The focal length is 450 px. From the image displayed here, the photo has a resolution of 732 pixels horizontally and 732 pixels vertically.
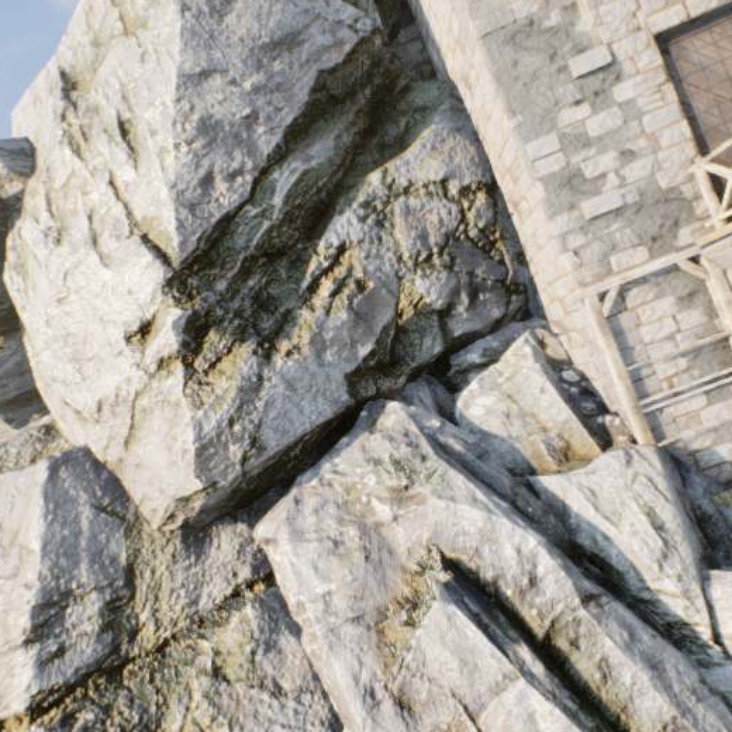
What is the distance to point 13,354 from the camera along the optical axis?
43.9 ft

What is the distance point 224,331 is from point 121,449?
393 cm

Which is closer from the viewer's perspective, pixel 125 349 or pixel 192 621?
pixel 192 621

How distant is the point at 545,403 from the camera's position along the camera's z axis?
917 cm

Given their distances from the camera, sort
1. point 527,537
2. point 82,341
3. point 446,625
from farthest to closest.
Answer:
point 82,341
point 527,537
point 446,625

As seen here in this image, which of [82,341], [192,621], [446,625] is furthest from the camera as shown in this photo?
[82,341]

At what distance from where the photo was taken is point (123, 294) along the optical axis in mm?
9063

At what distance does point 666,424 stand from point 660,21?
301 inches

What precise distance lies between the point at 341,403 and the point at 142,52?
8.74 meters

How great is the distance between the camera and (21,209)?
44.6 ft

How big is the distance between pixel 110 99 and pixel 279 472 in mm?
9145

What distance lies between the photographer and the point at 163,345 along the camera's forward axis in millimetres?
8420

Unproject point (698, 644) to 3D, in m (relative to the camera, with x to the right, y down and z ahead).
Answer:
(5.08, 4.26, 6.59)

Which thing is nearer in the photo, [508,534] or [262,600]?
[508,534]

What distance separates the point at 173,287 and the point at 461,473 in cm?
637

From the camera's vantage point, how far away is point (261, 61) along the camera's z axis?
10009 millimetres

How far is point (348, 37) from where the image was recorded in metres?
10.7

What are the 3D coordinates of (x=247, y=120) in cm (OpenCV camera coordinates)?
(-242, -495, 956)

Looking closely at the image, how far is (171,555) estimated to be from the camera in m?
9.03

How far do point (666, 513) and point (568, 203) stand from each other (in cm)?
592

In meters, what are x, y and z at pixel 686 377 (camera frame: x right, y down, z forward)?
(6.15, 0.27, 8.67)

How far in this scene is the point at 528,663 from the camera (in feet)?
19.8
